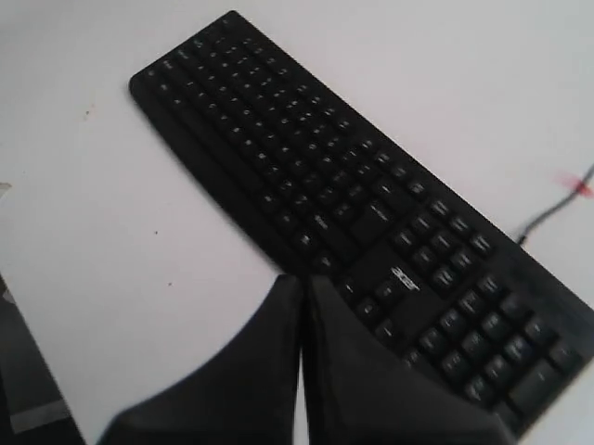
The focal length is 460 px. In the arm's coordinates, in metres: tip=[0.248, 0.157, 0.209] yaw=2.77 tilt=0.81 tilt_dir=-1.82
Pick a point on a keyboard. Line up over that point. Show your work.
Keyboard: pixel (330, 198)
Spot straight below the gripper: (328, 389)
Gap right in the picture ≈ 0.004 m
Gap up in the picture ≈ 0.140 m
Picture right, in the arm's axes = (cos(yaw), sin(yaw)) = (cos(2.77), sin(2.77)) = (-0.932, 0.363)
Picture up, in the arm's axes = (-sin(yaw), cos(yaw)) = (-0.363, -0.932)
Move = gap right · picture right + gap up · picture up = 0.004 · (-0.932, 0.363) + 0.140 · (-0.363, -0.932) = (-0.055, -0.129) m
Target = tip + move = (0.248, 0.157) + (-0.055, -0.129) = (0.193, 0.028) m
Length of the move = √((-0.055)² + (-0.129)²) = 0.140 m
Lined up before the move (within 0.02 m)? 0.140 ≥ 0.02, so no
